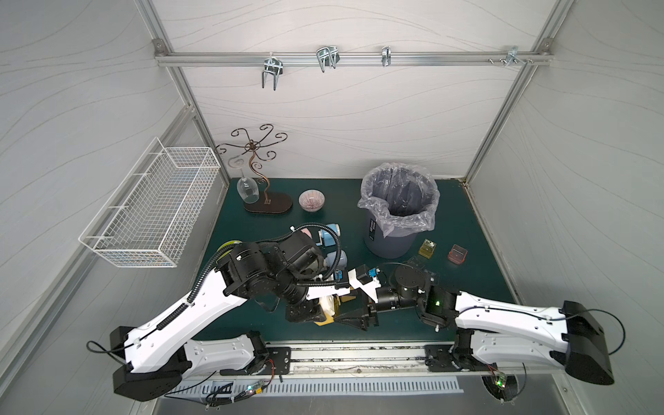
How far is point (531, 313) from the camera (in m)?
0.471
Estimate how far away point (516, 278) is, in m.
0.964
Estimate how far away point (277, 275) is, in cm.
44.4
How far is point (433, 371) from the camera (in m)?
0.739
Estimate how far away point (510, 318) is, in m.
0.481
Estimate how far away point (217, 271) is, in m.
0.410
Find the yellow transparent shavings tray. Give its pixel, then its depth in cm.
(427, 248), 99.5 cm
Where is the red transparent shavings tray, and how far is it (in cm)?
(457, 255), 97.5 cm
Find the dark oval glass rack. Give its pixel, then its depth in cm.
(280, 203), 113.3 cm
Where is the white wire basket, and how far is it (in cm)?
(149, 219), 69.8 cm
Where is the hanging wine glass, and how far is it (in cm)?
(247, 189), 91.4 cm
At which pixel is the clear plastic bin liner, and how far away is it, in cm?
(400, 197), 97.3 cm
